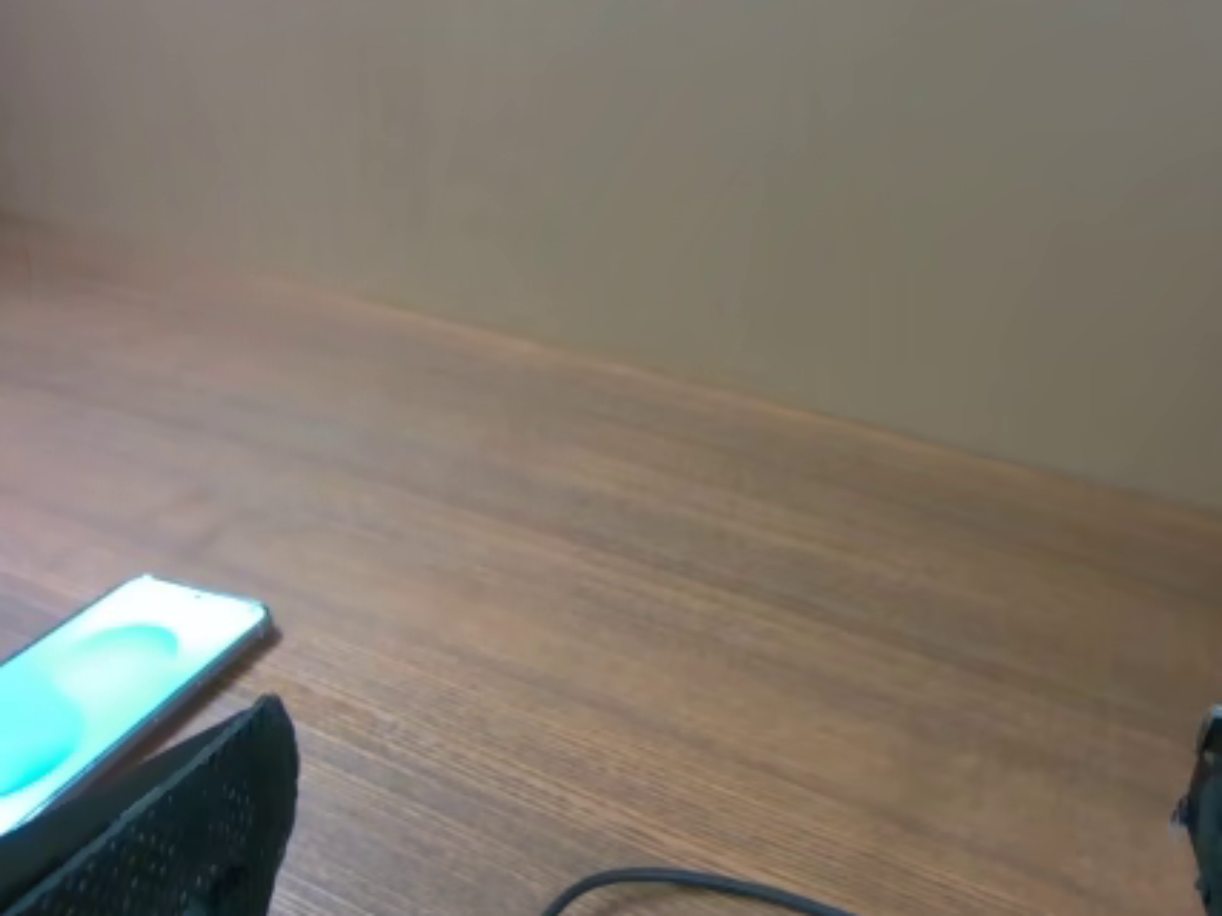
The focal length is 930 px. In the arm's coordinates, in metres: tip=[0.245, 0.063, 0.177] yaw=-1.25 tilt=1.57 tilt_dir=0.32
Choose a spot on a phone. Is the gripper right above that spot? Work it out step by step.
Phone: at (21, 737)
Where the gripper would land: below the picture
Error right in the picture ≈ -0.222 m
Error up in the picture ≈ 0.162 m
Picture right, in the arm's axes = (cos(yaw), sin(yaw)) = (cos(-1.25), sin(-1.25)) = (0.315, -0.949)
Picture up, in the arm's axes = (-sin(yaw), cos(yaw)) = (0.949, 0.315)
Move = error right · picture right + error up · picture up = -0.222 · (0.315, -0.949) + 0.162 · (0.949, 0.315) = (0.084, 0.262) m
Target = tip + move = (0.245, 0.063) + (0.084, 0.262) = (0.329, 0.325) m
Length of the move = √(0.084² + 0.262²) = 0.275 m
Lined up (within 0.02 m)? 0.275 ≥ 0.02, so no
